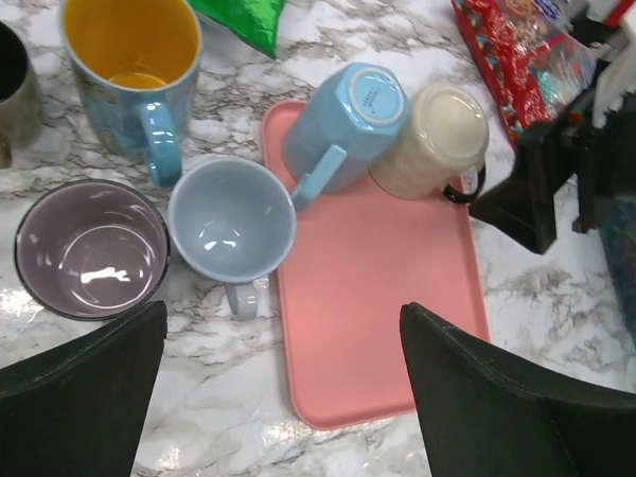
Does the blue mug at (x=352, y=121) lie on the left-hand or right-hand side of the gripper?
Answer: right
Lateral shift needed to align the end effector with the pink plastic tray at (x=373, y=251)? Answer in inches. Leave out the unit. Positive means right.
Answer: +3.1
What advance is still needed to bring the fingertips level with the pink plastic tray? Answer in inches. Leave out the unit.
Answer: 7.5
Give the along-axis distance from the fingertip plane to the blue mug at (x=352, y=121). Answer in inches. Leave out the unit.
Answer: 7.5
